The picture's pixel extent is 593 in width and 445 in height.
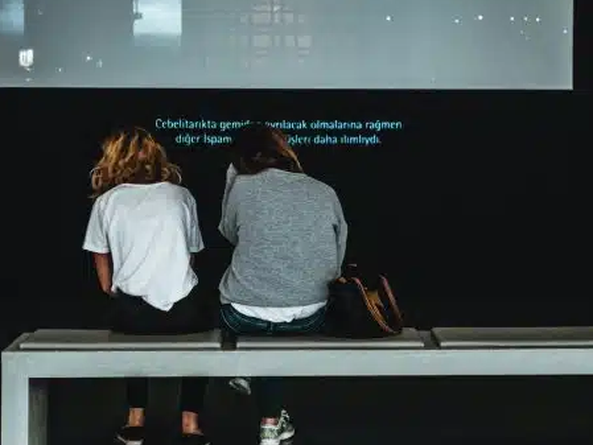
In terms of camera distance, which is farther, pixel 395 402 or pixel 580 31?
pixel 580 31

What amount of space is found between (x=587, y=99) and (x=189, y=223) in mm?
5661

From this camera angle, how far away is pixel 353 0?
9.45 metres

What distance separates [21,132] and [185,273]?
17.2 feet

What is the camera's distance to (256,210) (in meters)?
4.68

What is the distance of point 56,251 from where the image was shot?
9.82m

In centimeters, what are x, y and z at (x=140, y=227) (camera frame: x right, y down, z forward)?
(-55, 2, 473)

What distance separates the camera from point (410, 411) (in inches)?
224

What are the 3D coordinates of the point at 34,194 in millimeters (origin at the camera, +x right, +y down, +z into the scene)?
(-1893, -201, 9778)

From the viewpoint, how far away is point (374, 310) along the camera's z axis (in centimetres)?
452

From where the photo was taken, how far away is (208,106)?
962 centimetres

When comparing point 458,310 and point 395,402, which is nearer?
point 395,402

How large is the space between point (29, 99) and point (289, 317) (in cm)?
539

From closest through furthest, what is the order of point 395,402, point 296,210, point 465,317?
point 296,210, point 395,402, point 465,317

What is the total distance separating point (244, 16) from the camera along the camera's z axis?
948 centimetres

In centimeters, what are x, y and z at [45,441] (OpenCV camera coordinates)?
(-89, 77, 476)

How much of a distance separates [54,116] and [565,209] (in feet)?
12.4

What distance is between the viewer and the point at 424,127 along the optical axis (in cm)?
975

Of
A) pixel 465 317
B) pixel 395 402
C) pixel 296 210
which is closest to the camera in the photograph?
pixel 296 210

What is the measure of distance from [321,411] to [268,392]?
835 millimetres

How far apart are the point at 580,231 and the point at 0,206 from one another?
423 cm

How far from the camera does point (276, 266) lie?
4678 millimetres

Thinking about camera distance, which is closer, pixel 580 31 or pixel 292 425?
pixel 292 425
